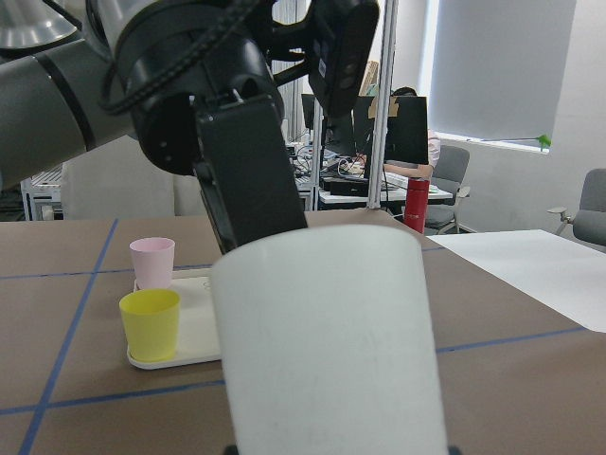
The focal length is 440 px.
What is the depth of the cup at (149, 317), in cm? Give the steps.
True size ≈ 9.7 cm
Edges: (149, 289), (149, 361)
Size in pixels = 361 − 289 = 72 px
Distance = focal length × true size / size in pixels = 440 × 9.7 / 72 = 59.3 cm
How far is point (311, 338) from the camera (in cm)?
11.3
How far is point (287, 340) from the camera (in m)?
0.12
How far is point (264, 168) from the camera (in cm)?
15.3
